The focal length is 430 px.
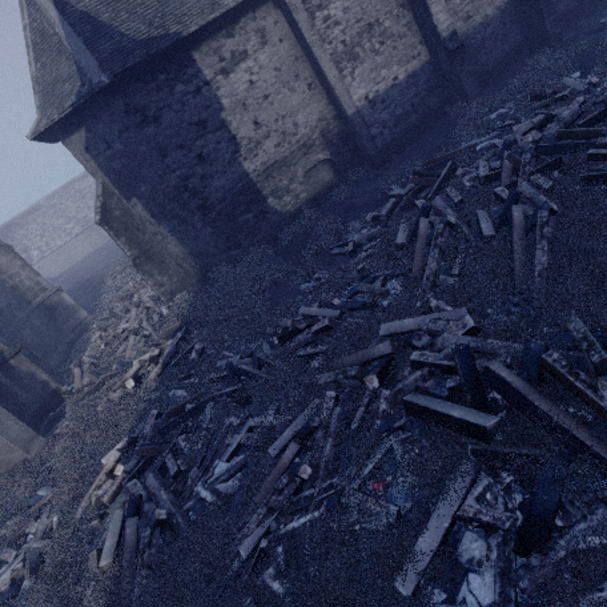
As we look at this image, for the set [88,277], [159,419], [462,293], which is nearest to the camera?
[462,293]

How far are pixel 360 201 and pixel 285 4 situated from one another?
6.78 m

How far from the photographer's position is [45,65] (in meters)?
14.4

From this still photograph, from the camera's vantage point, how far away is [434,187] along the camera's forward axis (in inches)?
415

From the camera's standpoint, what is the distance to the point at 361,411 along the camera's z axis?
243 inches

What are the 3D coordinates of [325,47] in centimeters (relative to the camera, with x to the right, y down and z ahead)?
(78, -879, 1415)

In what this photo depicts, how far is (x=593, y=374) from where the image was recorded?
4.49 metres

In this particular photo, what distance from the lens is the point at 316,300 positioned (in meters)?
9.89

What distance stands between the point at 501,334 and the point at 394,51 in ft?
43.8

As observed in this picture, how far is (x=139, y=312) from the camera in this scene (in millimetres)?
16985

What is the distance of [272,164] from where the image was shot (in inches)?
609

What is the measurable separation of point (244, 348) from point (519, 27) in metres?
16.9

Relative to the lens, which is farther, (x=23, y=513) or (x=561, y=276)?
(x=23, y=513)

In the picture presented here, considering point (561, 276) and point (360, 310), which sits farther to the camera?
point (360, 310)

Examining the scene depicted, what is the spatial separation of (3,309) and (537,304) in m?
19.8

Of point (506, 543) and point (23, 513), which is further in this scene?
point (23, 513)

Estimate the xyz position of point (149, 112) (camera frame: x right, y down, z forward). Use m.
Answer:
(-4.82, -6.11, 13.87)

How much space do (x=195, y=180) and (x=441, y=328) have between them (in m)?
11.3

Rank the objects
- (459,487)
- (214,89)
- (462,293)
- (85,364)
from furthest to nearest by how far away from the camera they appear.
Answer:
(85,364) → (214,89) → (462,293) → (459,487)

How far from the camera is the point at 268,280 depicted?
1278 centimetres

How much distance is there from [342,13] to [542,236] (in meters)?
11.9

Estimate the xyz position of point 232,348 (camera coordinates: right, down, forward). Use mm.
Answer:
(-1656, 1044, 10556)

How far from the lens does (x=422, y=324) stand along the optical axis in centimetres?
666
